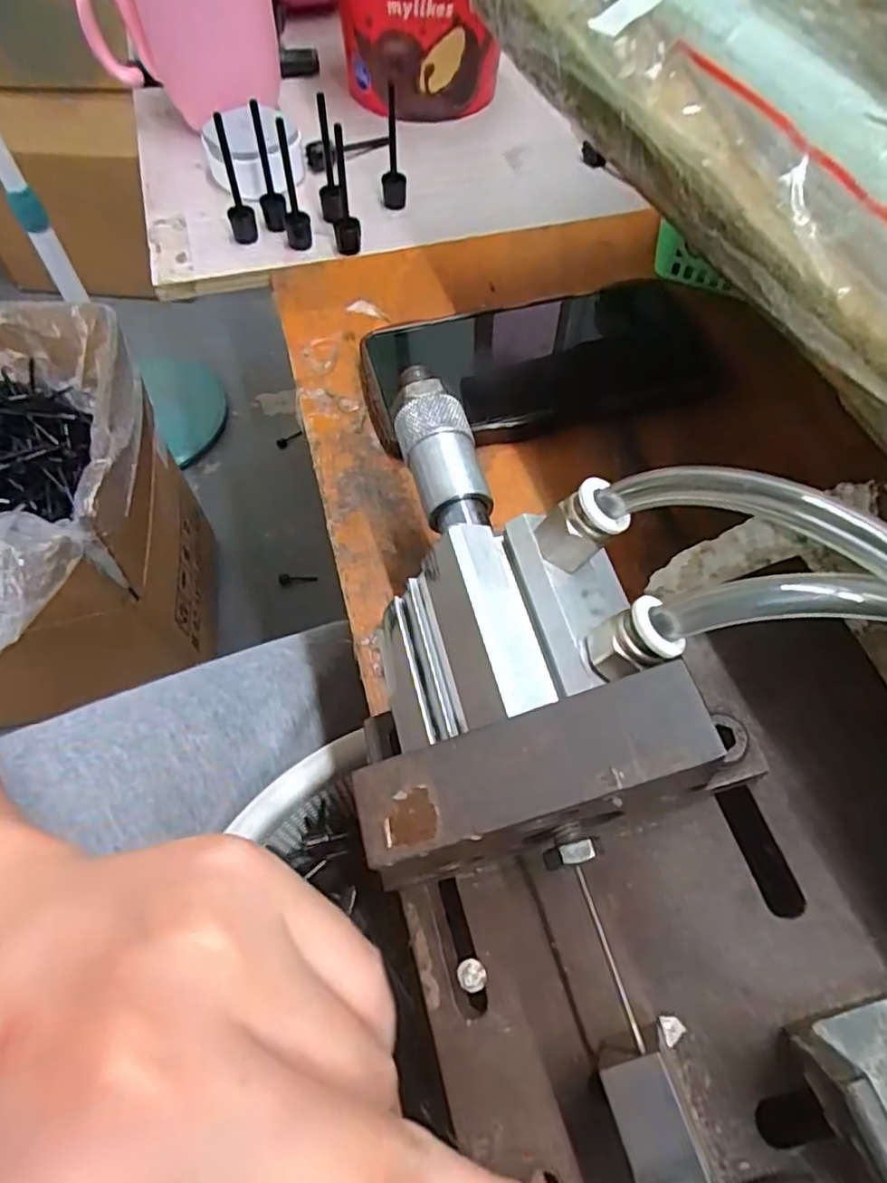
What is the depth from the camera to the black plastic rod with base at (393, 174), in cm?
36.8
